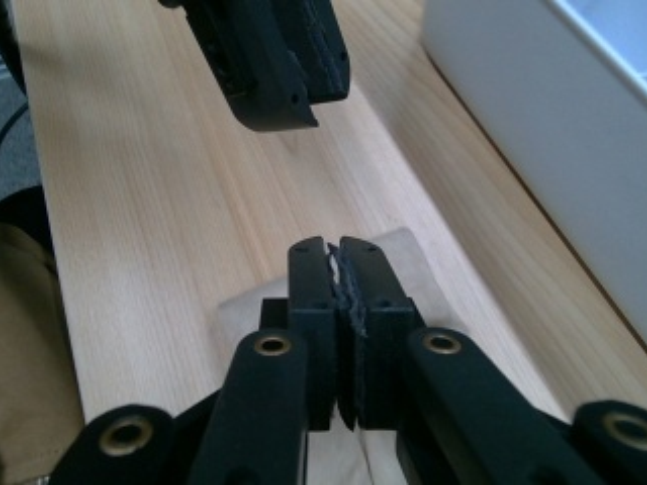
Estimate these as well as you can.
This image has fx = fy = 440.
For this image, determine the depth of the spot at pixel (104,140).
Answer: Estimated at 22.3 cm.
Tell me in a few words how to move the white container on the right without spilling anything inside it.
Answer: Keep it level and move slowly.
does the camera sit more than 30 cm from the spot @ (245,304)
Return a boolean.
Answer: false
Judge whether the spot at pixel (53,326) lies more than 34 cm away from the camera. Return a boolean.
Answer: false
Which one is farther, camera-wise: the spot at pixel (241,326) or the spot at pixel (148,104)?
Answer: The spot at pixel (148,104) lies farther out.
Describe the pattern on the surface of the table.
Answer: The table has a pale wood-grain pattern of fine streaks.
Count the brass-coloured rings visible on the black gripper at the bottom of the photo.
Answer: There are four brass-coloured rings.
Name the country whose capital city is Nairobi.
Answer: Nairobi is the capital city of Kenya.
